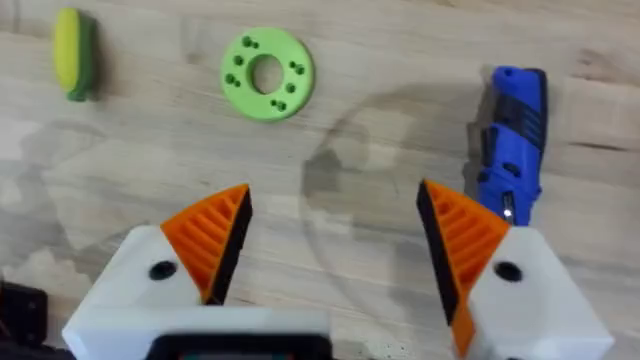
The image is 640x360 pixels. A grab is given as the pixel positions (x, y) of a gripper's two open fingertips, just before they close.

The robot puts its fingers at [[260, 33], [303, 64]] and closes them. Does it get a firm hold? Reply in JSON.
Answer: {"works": false, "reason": "too_narrow"}

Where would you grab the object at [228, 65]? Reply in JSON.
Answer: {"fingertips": [[271, 73], [291, 23]]}

